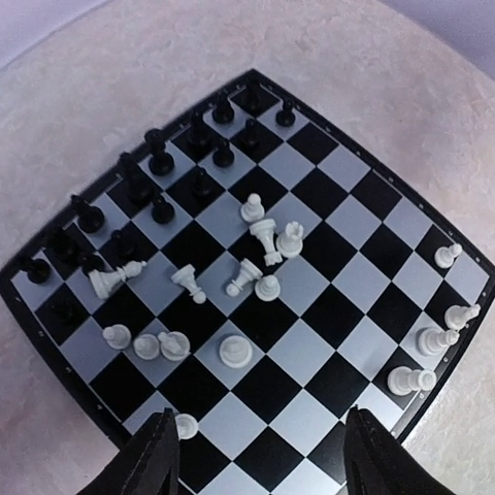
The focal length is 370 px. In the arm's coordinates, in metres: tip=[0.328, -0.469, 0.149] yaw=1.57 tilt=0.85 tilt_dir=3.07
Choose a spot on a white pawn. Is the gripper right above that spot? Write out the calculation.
White pawn: at (249, 272)
Where the gripper would land: (244, 408)
Gap right in the picture ≈ 0.003 m
Gap up in the picture ≈ 0.081 m
Picture right, in the arm's axes = (cos(yaw), sin(yaw)) = (cos(1.57), sin(1.57)) = (0.001, 1.000)
Picture up, in the arm's axes = (-sin(yaw), cos(yaw)) = (-1.000, 0.001)
Move = gap right × picture right + gap up × picture up = 0.003 × (0.001, 1.000) + 0.081 × (-1.000, 0.001) = (-0.081, 0.003) m
Goal = tip + move = (0.328, -0.469) + (-0.081, 0.003) = (0.247, -0.466) m
Distance to move = √((-0.081)² + 0.003²) = 0.081 m
Lined up (within 0.02 m)? 0.081 ≥ 0.02, so no
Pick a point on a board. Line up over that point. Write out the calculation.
Board: at (365, 286)
Where the gripper would land: (244, 408)
Gap right in the picture ≈ 0.082 m
Gap up in the picture ≈ 0.076 m
Picture right, in the arm's axes = (cos(yaw), sin(yaw)) = (cos(1.57), sin(1.57)) = (0.001, 1.000)
Picture up, in the arm's axes = (-sin(yaw), cos(yaw)) = (-1.000, 0.001)
Move = gap right × picture right + gap up × picture up = 0.082 × (0.001, 1.000) + 0.076 × (-1.000, 0.001) = (-0.076, 0.082) m
Goal = tip + move = (0.328, -0.469) + (-0.076, 0.082) = (0.252, -0.387) m
Distance to move = √((-0.076)² + 0.082²) = 0.112 m
Lined up to begin with (within 0.02 m)? 0.112 ≥ 0.02, so no
